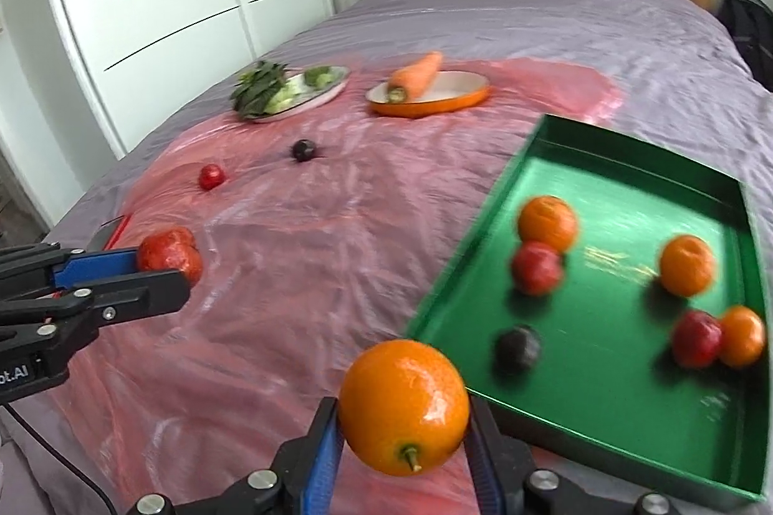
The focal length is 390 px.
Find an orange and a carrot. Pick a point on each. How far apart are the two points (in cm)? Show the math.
Orange: at (404, 399), depth ≈ 9.8 cm
Carrot: at (414, 78), depth ≈ 44.3 cm
Gap across the image ≈ 32.5 cm
Depth gap = 44.3 − 9.8 = 34.5 cm
Total distance = √(gap across the image² + depth gap²) = √(32.5² + 34.5²) = 47.4 cm
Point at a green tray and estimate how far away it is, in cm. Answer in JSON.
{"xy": [605, 399], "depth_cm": 18.8}
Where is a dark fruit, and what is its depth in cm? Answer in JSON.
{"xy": [536, 267], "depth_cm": 22.2}
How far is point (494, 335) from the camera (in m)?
0.224
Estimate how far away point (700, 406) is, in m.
0.171
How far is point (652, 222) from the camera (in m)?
0.264
